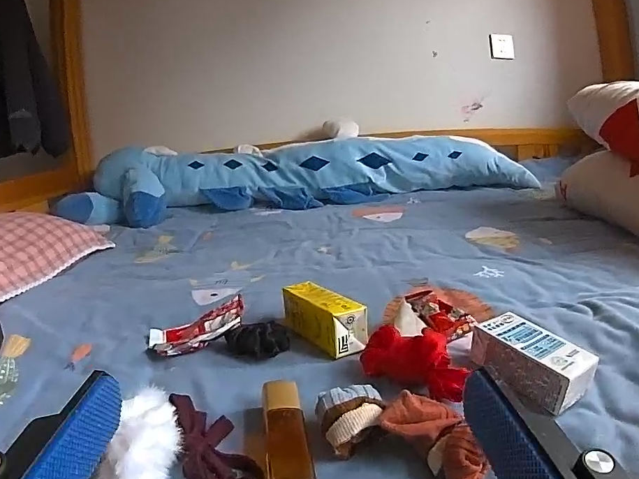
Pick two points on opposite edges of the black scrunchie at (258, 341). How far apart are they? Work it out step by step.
Real size ~ 6.6 cm
Edges: (226, 344), (290, 337)
Size in the image = sqrt((290 - 226)**2 + (344 - 337)**2) = 64 px
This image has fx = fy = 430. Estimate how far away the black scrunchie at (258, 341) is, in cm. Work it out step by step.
Distance from the camera = focal length * real size / size in the image = 430 * 6.6 / 64 = 44.3 cm
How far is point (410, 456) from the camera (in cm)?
27.5
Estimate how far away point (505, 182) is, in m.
1.14
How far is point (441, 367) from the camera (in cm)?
31.3
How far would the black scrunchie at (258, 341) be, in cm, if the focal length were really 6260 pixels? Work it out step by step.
Distance from the camera = focal length * real size / size in the image = 6260 * 6.6 / 64 = 645.6 cm
